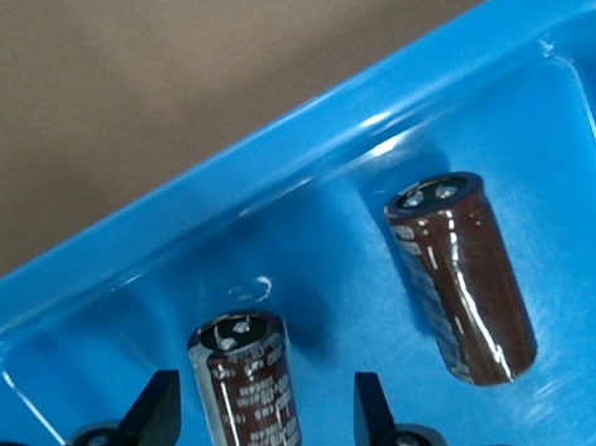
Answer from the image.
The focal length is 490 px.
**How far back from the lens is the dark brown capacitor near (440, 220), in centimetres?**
About 13.4 cm

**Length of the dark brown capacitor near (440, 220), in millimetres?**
About 66 mm

